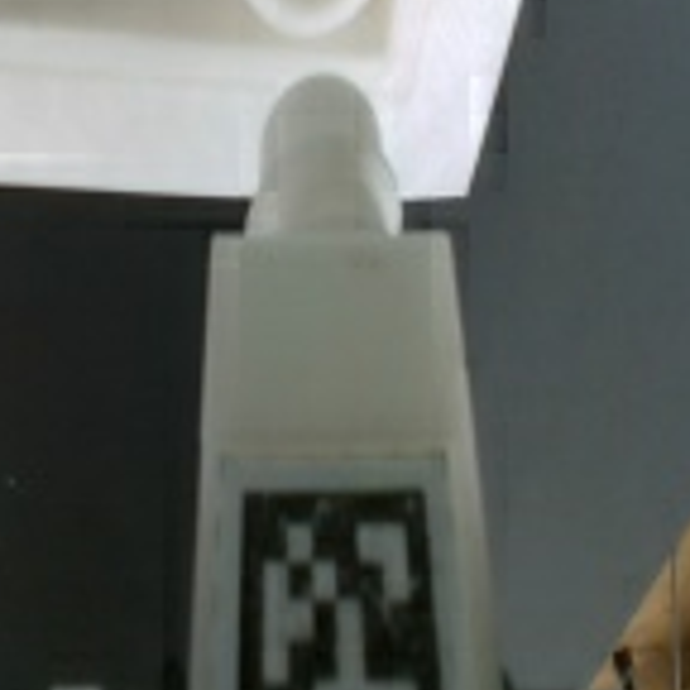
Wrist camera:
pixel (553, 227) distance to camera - 24.3cm.
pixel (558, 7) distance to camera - 20.2cm.
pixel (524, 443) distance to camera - 30.0cm.
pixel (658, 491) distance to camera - 32.8cm.
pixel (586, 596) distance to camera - 37.0cm.
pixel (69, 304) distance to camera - 23.3cm.
